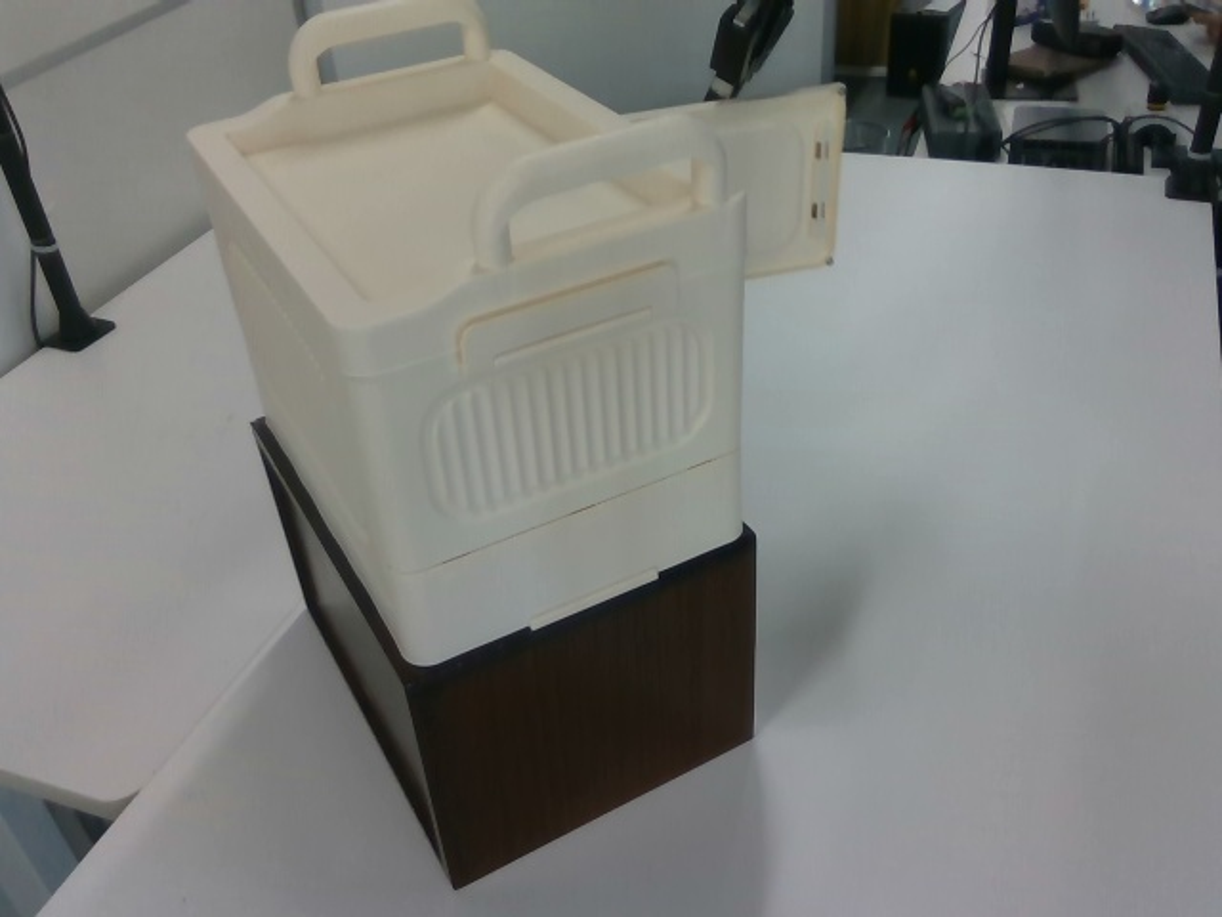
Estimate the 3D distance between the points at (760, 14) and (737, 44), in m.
0.03
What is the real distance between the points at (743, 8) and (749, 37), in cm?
2.4
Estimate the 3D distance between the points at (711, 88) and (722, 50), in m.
0.06
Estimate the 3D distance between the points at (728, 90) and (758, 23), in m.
0.06
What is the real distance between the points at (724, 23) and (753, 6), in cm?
2.6
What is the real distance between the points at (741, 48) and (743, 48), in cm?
0.2
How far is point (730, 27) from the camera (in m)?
0.86
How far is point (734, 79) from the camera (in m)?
0.90
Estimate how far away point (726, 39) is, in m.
0.87
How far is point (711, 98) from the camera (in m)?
0.93
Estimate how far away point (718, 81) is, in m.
0.93
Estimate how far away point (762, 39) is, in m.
0.90
